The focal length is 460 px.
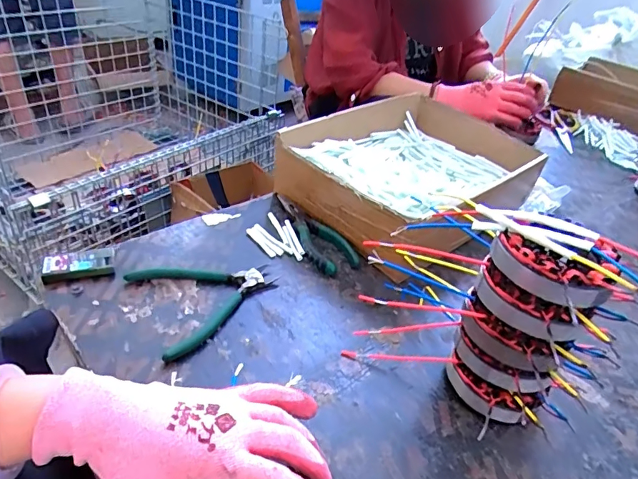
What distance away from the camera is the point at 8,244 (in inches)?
42.32

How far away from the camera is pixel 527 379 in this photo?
366 mm

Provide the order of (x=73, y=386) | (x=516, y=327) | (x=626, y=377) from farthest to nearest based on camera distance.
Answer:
1. (x=626, y=377)
2. (x=516, y=327)
3. (x=73, y=386)

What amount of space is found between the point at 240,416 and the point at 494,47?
3.704ft

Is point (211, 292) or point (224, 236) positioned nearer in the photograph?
point (211, 292)

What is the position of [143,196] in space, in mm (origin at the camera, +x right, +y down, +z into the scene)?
(-419, -103, 1093)

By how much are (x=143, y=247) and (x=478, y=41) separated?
0.950 metres

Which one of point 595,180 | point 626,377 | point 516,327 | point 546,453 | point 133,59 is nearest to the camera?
point 516,327

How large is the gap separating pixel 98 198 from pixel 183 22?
0.699 meters

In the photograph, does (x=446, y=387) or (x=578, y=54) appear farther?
(x=578, y=54)

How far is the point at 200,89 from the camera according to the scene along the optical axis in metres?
1.555

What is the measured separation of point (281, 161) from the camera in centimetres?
58.8

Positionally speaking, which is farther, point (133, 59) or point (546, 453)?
point (133, 59)

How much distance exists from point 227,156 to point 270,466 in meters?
1.083

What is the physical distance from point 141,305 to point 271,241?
0.542ft

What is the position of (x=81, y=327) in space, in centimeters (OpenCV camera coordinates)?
(-21.7, 8.0, 41.9)

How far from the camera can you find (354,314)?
1.561ft

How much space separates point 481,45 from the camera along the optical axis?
110.5 centimetres

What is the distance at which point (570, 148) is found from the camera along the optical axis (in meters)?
0.909

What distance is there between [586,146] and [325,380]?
2.620ft

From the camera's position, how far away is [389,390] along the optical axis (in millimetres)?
413

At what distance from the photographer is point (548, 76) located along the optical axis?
1.277 metres

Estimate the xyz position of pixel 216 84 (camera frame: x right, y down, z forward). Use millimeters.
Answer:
(-331, -497, 1473)
